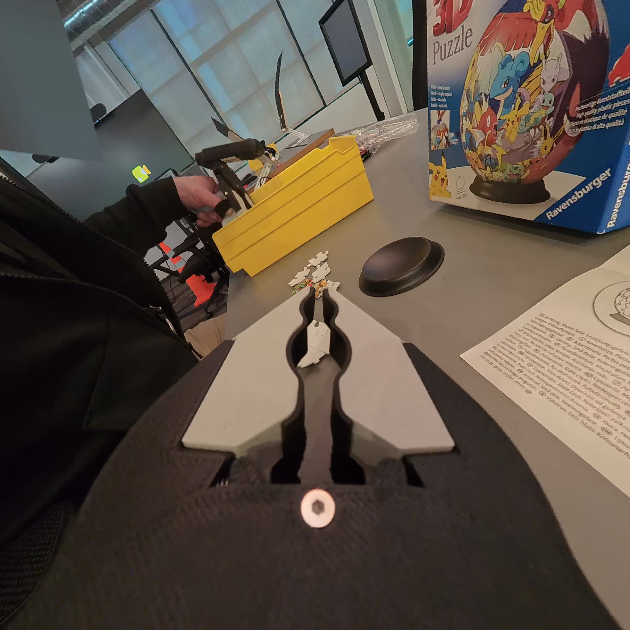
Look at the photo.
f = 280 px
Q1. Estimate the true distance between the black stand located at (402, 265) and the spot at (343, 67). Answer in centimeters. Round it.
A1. Approximately 187 centimeters.

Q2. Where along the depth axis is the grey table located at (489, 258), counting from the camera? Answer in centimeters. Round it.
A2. Approximately 24 centimeters.

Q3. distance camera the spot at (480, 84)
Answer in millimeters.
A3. Approximately 227 millimeters.

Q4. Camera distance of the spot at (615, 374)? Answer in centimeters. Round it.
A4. Approximately 13 centimeters.

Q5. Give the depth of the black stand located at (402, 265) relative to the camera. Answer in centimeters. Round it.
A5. Approximately 27 centimeters.

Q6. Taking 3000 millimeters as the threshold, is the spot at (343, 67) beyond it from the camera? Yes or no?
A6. No.

